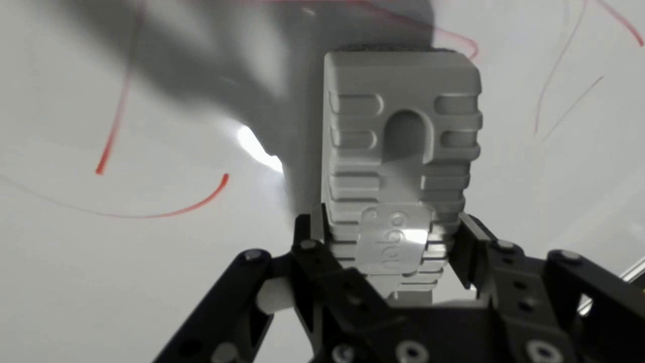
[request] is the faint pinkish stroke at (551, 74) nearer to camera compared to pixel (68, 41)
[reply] no
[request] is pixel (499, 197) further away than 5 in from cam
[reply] yes
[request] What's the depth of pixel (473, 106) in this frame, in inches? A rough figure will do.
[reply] 5 in
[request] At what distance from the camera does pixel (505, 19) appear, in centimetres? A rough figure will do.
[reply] 17 cm
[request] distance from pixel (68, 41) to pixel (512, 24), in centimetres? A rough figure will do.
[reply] 18 cm
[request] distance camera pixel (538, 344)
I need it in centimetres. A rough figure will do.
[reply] 8 cm
